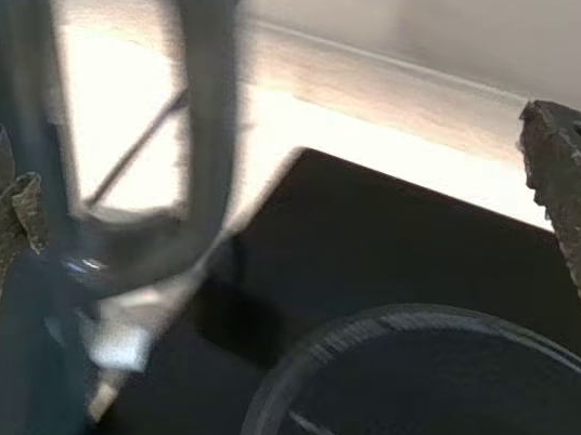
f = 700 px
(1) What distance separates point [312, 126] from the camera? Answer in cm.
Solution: ~44.9 cm
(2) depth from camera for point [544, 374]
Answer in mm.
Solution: ~327 mm
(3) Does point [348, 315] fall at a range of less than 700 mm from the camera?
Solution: yep
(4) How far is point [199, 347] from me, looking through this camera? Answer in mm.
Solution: ~315 mm
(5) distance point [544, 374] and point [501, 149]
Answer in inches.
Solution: ~6.1 in
